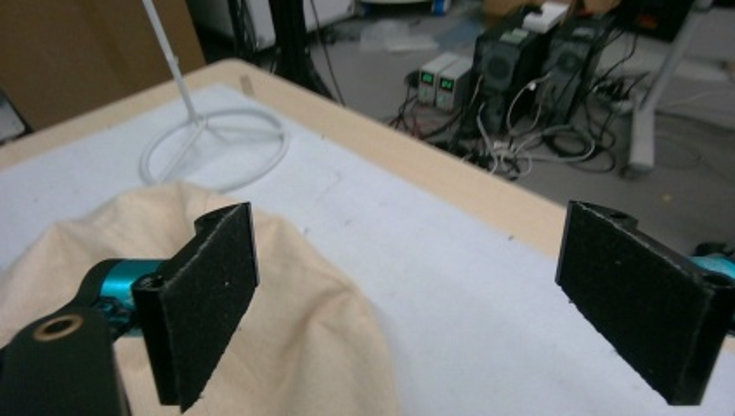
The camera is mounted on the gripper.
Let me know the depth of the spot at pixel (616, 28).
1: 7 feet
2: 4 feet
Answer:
1
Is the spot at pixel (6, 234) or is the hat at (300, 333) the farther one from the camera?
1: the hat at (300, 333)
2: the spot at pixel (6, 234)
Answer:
2
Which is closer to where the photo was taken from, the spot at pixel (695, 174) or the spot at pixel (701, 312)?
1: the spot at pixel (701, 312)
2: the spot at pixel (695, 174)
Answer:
1
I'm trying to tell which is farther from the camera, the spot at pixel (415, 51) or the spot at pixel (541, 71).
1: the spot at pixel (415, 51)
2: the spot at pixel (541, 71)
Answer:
1
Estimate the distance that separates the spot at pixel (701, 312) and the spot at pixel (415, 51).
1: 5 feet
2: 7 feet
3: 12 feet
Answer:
2
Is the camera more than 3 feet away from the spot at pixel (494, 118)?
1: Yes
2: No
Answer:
1
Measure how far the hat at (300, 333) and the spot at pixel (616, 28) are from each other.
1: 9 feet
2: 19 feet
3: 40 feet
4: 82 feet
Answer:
1
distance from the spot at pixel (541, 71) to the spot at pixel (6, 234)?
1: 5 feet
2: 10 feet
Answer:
1
